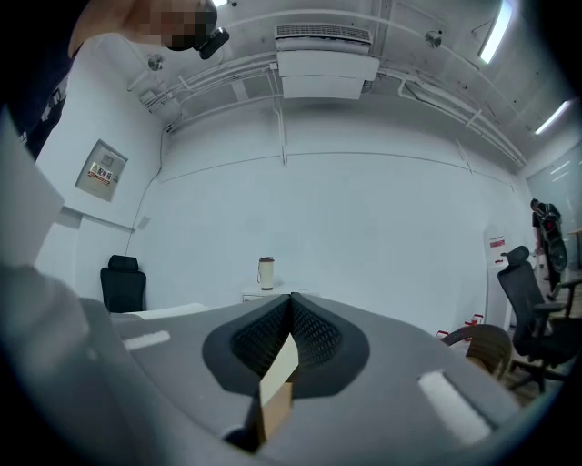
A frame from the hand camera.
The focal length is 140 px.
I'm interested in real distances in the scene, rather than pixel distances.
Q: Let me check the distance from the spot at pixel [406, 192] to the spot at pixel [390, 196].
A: 19.1 cm.
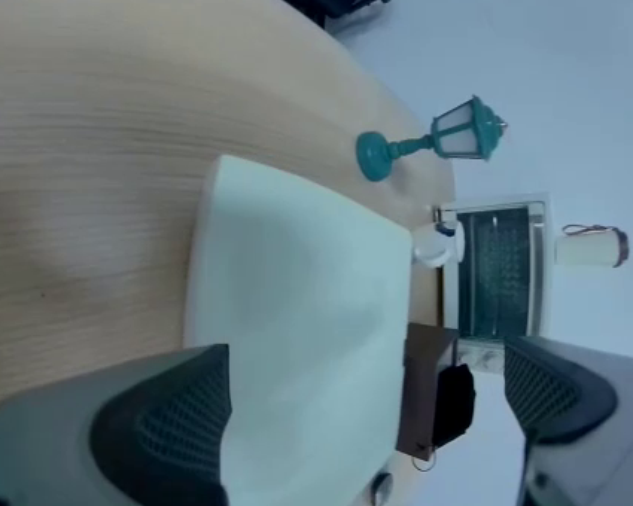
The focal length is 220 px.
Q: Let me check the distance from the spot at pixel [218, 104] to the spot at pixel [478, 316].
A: 62.7 cm.
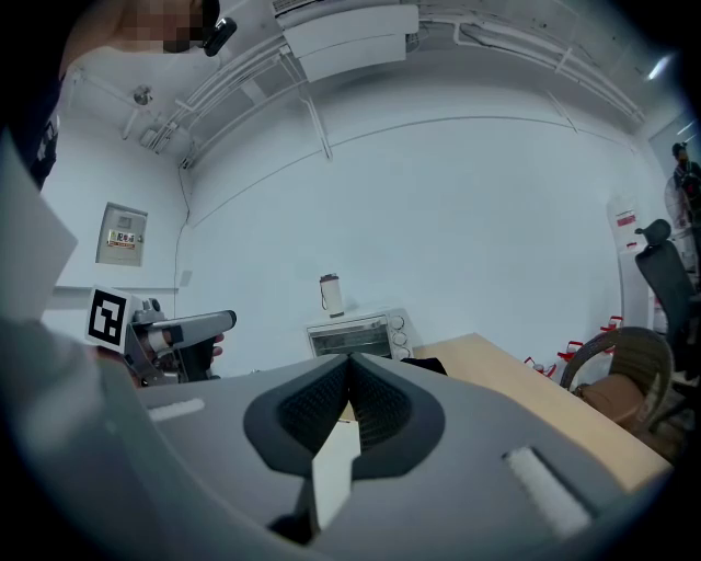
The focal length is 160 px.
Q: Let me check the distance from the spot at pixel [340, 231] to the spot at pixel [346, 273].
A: 26.0 cm.
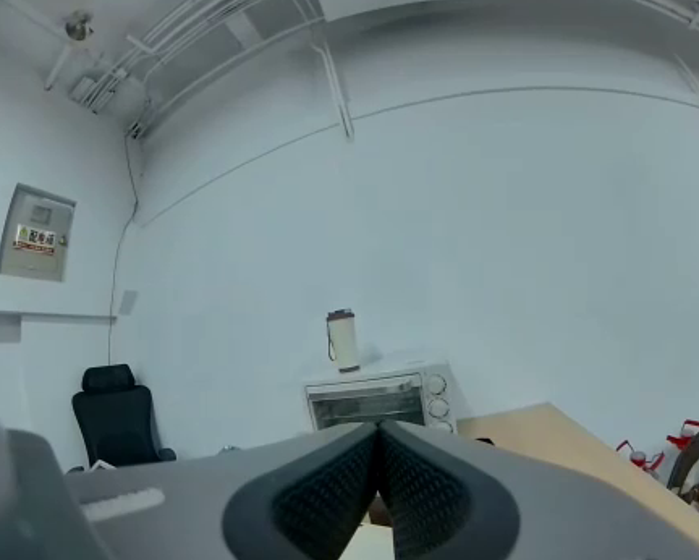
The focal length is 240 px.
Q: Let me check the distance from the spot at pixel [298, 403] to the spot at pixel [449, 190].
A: 114.0 cm.
